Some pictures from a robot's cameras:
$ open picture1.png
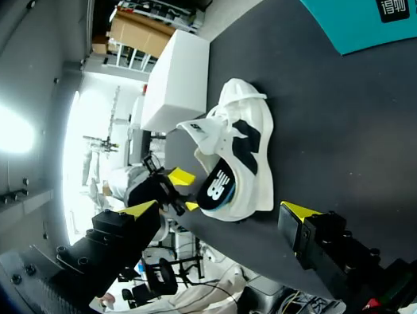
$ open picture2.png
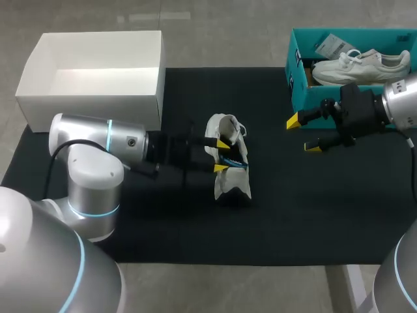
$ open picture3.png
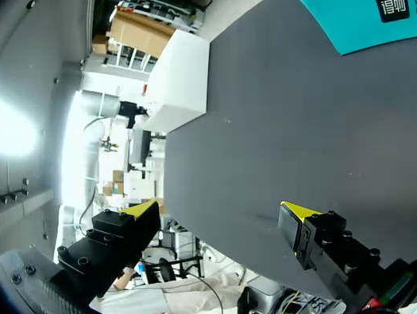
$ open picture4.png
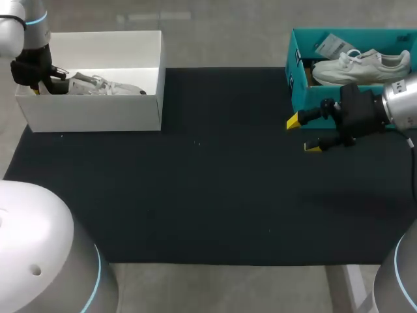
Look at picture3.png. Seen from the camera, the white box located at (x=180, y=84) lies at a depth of 464 millimeters.
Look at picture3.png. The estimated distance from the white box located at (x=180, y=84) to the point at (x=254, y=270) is 529 millimeters.
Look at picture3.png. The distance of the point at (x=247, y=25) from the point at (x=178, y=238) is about 1965 millimeters.
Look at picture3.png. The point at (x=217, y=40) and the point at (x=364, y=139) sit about 547 millimeters from each other.
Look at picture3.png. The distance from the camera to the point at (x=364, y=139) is 154 millimeters.
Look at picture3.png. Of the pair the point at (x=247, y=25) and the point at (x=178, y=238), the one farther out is the point at (x=178, y=238).
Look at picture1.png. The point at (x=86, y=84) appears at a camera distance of 3561 millimeters.
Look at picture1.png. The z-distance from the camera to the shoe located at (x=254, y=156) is 284 millimeters.
